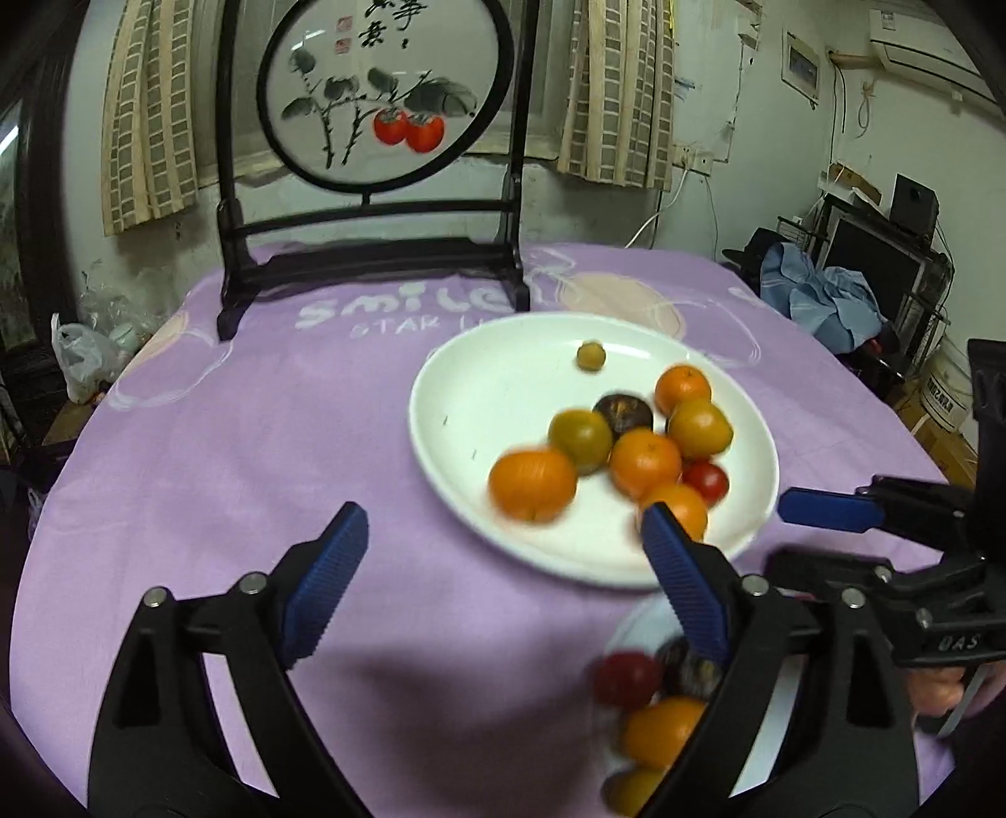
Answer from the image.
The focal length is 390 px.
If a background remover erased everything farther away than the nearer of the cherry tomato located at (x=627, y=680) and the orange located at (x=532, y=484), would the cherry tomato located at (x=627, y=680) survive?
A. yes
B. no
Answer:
A
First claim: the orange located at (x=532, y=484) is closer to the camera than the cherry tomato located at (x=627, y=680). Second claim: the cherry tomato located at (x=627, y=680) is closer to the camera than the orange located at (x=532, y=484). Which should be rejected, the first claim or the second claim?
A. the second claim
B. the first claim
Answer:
B
